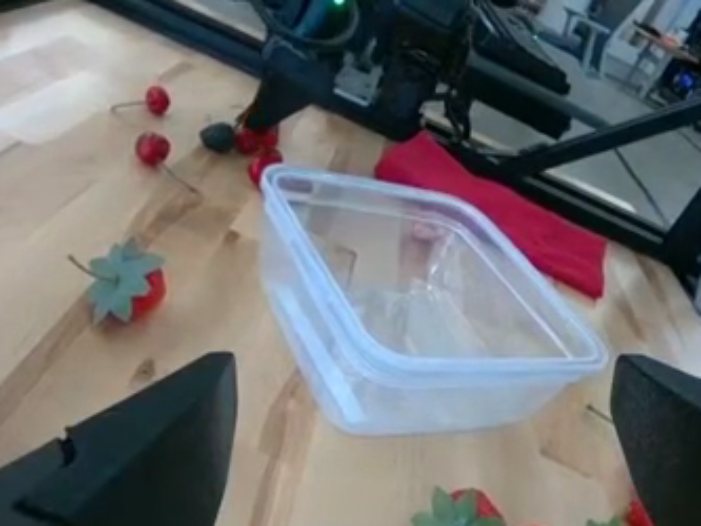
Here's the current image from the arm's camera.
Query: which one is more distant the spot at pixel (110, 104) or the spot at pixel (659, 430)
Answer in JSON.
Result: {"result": "spot at pixel (110, 104)"}
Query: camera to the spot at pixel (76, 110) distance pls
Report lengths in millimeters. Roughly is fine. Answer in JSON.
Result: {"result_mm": 508}
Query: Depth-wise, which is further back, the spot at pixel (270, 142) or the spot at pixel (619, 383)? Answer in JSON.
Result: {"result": "spot at pixel (270, 142)"}
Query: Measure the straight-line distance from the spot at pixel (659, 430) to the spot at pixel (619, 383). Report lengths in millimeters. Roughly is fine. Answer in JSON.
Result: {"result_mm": 13}
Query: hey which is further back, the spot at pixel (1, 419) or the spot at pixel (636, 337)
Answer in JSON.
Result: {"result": "spot at pixel (636, 337)"}
